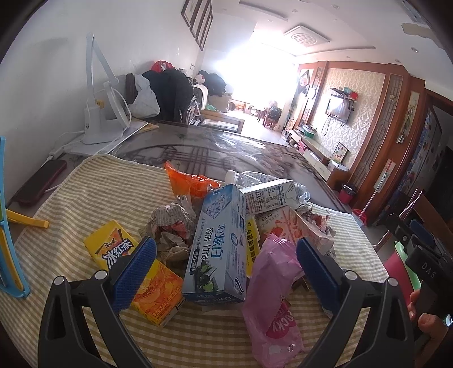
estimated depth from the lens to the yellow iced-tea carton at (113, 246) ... 0.142 m
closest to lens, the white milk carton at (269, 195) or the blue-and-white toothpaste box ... The blue-and-white toothpaste box
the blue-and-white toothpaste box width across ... 0.051 m
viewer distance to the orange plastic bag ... 0.268 m
